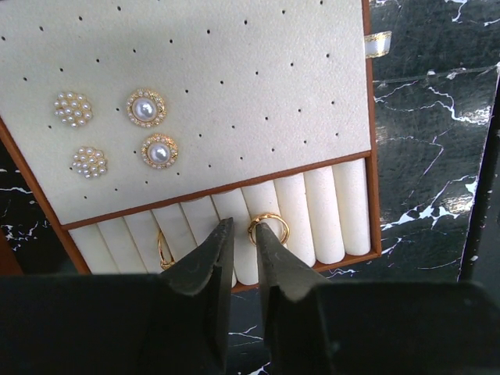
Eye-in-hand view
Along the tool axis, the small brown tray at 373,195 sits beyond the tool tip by 14 mm.
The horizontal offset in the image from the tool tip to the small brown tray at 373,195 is 63 mm to the right.
